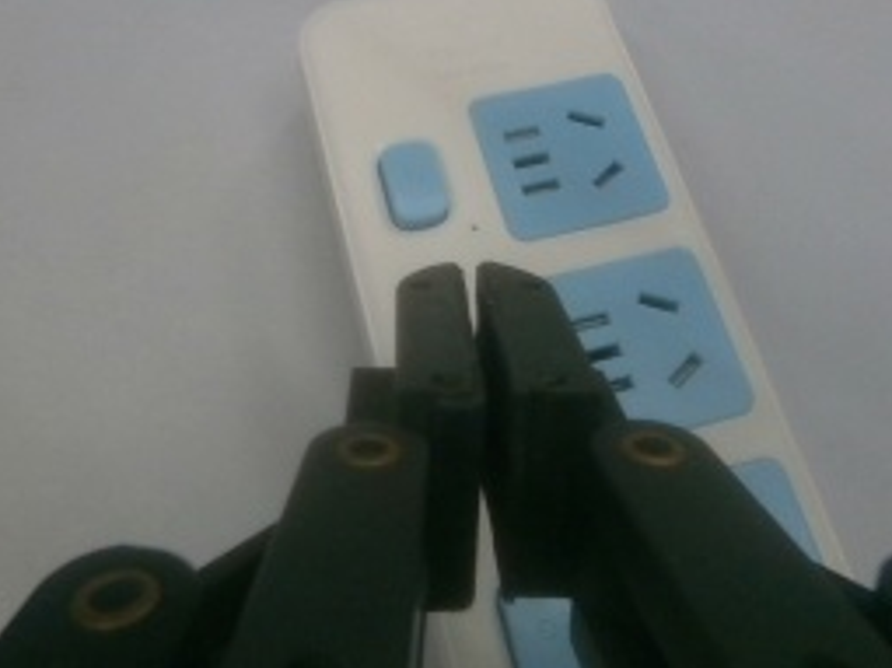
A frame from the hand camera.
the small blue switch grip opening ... 0.011m.
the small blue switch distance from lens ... 0.150m.
